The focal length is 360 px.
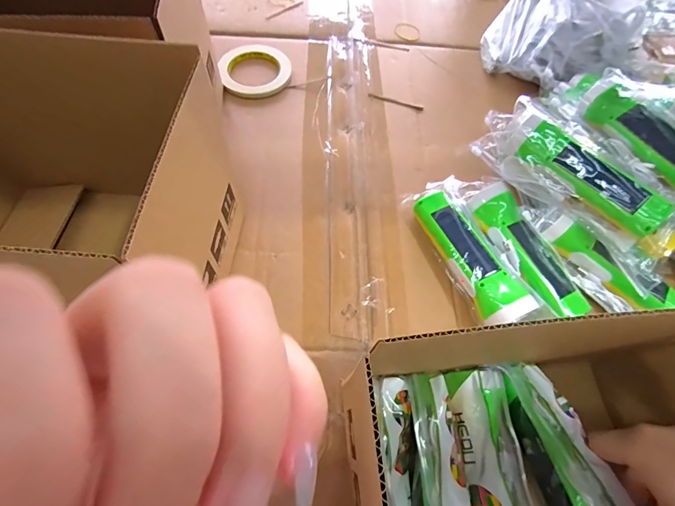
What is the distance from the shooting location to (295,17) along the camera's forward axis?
626 mm

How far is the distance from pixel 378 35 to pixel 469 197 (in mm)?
372

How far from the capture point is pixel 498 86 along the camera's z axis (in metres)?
0.567

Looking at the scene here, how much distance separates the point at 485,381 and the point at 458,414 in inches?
1.40

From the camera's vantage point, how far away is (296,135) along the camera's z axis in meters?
0.504

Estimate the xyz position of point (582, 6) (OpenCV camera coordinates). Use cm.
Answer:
(35.9, -36.1, 52.6)

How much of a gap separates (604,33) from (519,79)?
0.382 ft

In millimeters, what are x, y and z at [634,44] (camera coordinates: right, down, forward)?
(431, -303, 520)

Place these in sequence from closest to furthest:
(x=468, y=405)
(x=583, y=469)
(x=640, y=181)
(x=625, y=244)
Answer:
(x=583, y=469), (x=468, y=405), (x=625, y=244), (x=640, y=181)

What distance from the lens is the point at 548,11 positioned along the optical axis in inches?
21.73

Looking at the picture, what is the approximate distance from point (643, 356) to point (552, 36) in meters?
0.475

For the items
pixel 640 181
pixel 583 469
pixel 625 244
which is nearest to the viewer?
pixel 583 469

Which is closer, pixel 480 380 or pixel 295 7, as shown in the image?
pixel 480 380

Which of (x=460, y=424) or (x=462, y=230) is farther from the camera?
(x=462, y=230)

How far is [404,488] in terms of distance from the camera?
0.271 m

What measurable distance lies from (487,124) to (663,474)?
17.43 inches

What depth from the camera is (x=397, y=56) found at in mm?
589

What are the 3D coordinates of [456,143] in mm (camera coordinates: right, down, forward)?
(167, -155, 505)

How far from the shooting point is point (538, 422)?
11.14 inches

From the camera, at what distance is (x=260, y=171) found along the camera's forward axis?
464 millimetres

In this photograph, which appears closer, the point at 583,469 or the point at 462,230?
the point at 583,469

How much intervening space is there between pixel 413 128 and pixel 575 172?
0.722 ft

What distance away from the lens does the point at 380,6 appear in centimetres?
64.8
